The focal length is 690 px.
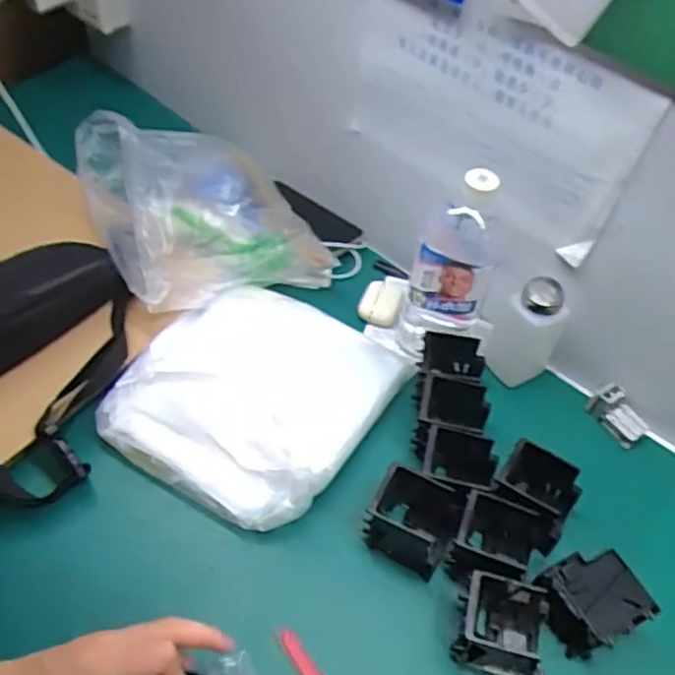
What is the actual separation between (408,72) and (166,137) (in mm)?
307

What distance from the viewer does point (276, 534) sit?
634mm

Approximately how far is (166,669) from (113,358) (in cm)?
33.2

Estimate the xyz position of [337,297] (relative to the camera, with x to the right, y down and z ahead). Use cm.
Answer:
(0.1, -4.8, 82.4)

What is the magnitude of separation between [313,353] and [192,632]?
297 mm

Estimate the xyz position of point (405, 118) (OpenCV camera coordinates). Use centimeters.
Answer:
(7.2, -23.1, 72.9)

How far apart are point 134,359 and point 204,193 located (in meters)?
0.22

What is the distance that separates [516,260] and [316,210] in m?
0.31

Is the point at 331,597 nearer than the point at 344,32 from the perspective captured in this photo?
Yes

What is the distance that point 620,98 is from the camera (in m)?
0.55

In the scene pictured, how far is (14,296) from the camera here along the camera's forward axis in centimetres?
67.0

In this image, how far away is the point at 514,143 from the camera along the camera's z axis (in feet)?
2.13

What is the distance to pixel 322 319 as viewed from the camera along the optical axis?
760 millimetres

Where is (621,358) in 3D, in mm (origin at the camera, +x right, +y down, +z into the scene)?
(294, 22, 715)

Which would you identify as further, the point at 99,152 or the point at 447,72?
the point at 99,152

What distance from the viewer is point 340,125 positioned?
2.639 ft

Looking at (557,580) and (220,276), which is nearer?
(557,580)

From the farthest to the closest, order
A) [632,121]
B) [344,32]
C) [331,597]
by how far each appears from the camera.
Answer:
[344,32] → [331,597] → [632,121]

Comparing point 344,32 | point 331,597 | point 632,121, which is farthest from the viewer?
point 344,32

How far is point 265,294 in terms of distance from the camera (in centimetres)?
78.2

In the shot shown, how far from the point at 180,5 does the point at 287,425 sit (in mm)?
645

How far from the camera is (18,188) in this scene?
0.91 metres

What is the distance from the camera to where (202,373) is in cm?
63.8
